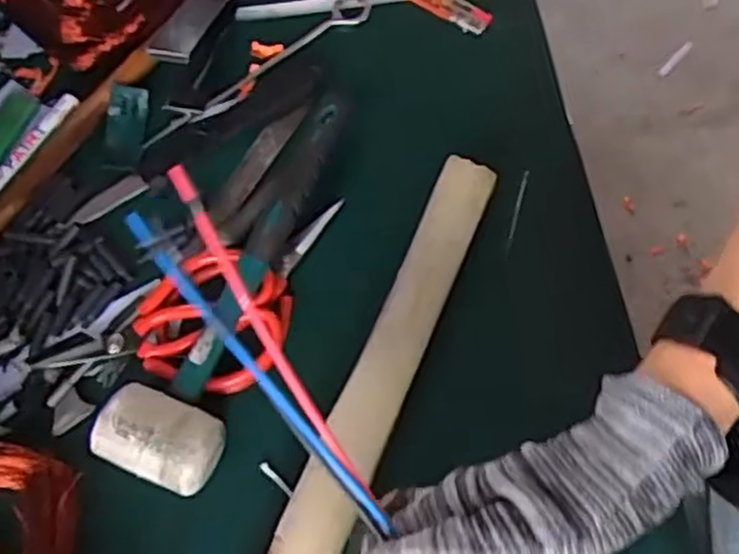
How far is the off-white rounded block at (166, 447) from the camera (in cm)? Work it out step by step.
Endpoints: (98, 412), (217, 465)
Physical size ≈ 8.1 cm
Apparent size = √((217 - 98)² + (465 - 412)²) = 130 px
Focal length ≈ 760 px
Depth = focal length × physical size / apparent size = 760 × 8.1 / 130 = 47.4 cm
